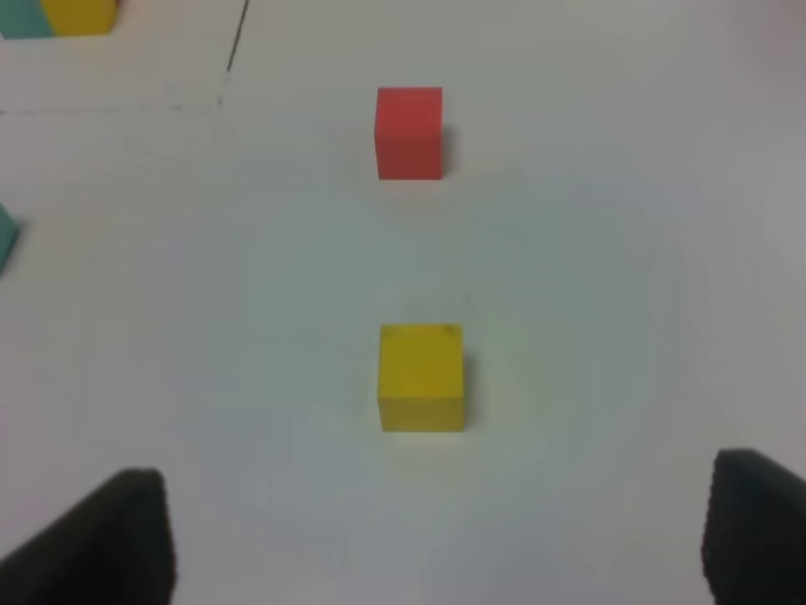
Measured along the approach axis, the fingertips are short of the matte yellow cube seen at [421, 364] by 8.6 in.
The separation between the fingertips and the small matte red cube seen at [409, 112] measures 14.4 in.
